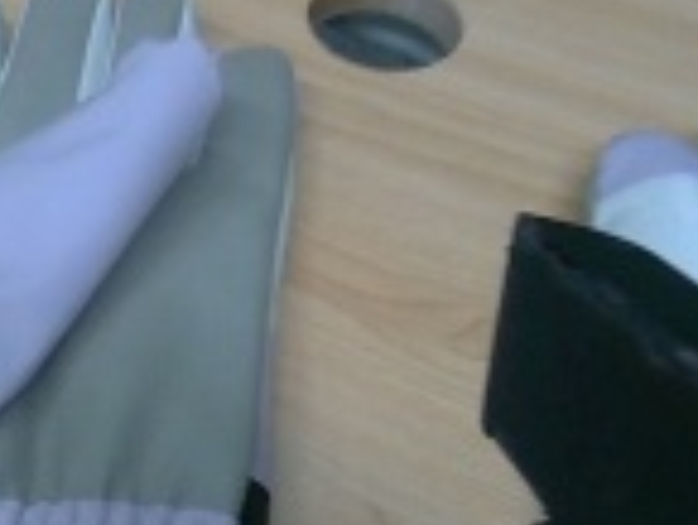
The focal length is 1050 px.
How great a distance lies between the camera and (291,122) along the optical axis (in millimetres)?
292

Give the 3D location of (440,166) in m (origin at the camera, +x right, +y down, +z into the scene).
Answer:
(0.024, -0.028, 0.315)

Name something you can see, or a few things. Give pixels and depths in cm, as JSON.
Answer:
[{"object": "grey-palmed glove", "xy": [93, 363], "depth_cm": 22.6}]

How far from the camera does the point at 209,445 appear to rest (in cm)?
21.9

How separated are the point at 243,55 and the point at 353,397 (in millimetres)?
106

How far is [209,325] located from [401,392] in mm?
54

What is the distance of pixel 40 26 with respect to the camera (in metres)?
0.295

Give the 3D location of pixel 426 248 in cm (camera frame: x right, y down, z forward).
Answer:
(1.9, -0.4, 29.5)

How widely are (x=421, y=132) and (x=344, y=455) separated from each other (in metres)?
0.111

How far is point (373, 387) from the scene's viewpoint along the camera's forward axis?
26.5 cm

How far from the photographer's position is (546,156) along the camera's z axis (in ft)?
1.060

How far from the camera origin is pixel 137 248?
249 millimetres

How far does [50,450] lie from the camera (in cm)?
21.1

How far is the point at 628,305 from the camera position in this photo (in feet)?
0.288

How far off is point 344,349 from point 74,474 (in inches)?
3.34

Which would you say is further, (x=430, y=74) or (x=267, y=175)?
(x=430, y=74)

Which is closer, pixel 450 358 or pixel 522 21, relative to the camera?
pixel 450 358

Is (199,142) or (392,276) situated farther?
(392,276)
